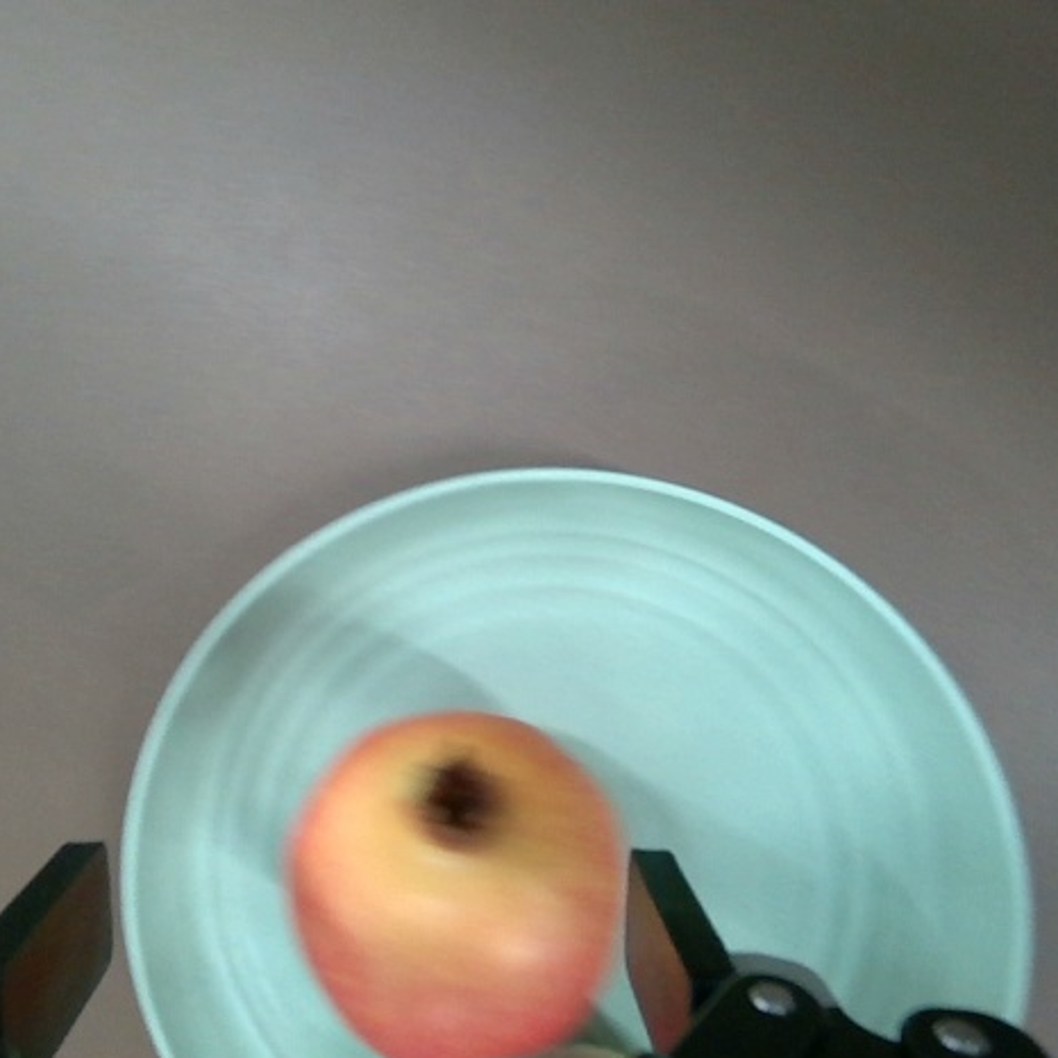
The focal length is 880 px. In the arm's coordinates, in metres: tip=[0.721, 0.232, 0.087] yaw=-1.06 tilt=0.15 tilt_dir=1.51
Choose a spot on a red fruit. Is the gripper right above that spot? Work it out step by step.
Red fruit: at (464, 920)
Going straight down, the gripper lands at: (402, 814)
Error right in the picture ≈ 0.014 m
Error up in the picture ≈ -0.019 m
Picture right, in the arm's axes = (cos(yaw), sin(yaw)) = (cos(-1.06), sin(-1.06)) = (0.489, -0.872)
Picture up, in the arm's axes = (-sin(yaw), cos(yaw)) = (0.872, 0.489)
Move = error right × picture right + error up × picture up = 0.014 × (0.489, -0.872) + (-0.019) × (0.872, 0.489) = (-0.010, -0.021) m
Target = tip + move = (0.721, 0.232) + (-0.010, -0.021) = (0.711, 0.211) m
Length of the move = √((-0.010)² + (-0.021)²) = 0.023 m
Lined up (within 0.02 m)? 0.023 ≥ 0.02, so no
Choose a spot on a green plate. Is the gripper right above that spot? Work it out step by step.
Green plate: at (770, 684)
Going straight down, the gripper lands at: (402, 814)
Error right in the picture ≈ 0.091 m
Error up in the picture ≈ 0.020 m
Picture right, in the arm's axes = (cos(yaw), sin(yaw)) = (cos(-1.06), sin(-1.06)) = (0.489, -0.872)
Picture up, in the arm's axes = (-sin(yaw), cos(yaw)) = (0.872, 0.489)
Move = error right × picture right + error up × picture up = 0.091 × (0.489, -0.872) + 0.020 × (0.872, 0.489) = (0.062, -0.070) m
Target = tip + move = (0.721, 0.232) + (0.062, -0.070) = (0.783, 0.162) m
Length of the move = √(0.062² + (-0.070)²) = 0.094 m
Lined up (within 0.02 m)? 0.094 ≥ 0.02, so no
